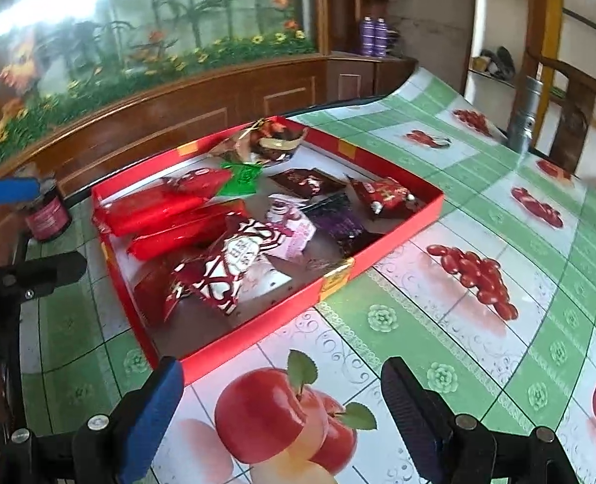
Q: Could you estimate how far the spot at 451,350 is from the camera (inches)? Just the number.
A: 6.9
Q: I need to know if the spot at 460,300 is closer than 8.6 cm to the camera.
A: no
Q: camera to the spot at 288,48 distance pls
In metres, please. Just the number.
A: 1.147
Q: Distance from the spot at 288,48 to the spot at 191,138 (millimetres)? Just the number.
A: 592
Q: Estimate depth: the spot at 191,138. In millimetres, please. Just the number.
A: 1049
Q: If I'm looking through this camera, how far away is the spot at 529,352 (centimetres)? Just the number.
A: 16.7
